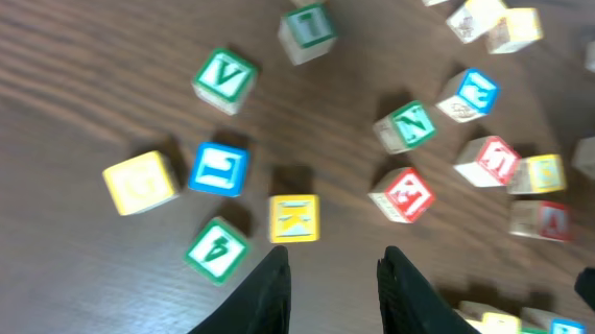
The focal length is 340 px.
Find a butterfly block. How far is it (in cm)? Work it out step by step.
Position in the image: (217, 252)
Endpoints: (201, 274), (234, 229)
Span in pixels = sqrt((234 - 201)**2 + (274 - 229)**2) = 56 px
Physical span ~ 3.2 cm
Distance from the camera = focal length * physical span / span in pixels = 340 * 3.2 / 56 = 19.4 cm
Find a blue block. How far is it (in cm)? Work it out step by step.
Position in the image: (217, 177)
Endpoints: (195, 164), (244, 176)
Span in pixels = sqrt((244 - 195)**2 + (176 - 164)**2) = 50 px
Physical span ~ 3.1 cm
Distance from the camera = focal length * physical span / span in pixels = 340 * 3.1 / 50 = 21.1 cm
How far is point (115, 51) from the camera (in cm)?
23.8
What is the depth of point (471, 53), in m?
0.316
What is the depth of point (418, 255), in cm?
27.2
